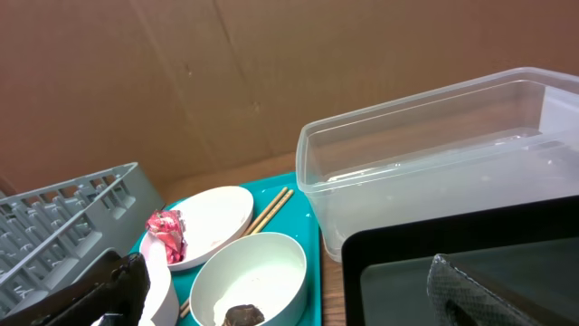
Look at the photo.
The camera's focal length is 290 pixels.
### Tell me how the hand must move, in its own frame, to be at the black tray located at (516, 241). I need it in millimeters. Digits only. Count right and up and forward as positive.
(215, -111, 148)

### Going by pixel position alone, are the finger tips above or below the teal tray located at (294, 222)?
below

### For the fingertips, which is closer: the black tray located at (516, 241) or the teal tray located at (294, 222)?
black tray

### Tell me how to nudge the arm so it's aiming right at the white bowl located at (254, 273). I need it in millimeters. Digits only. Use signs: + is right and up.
(-39, -187)

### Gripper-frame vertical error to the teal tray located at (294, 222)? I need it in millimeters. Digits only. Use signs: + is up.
-183

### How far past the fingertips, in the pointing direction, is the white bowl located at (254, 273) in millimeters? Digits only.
184

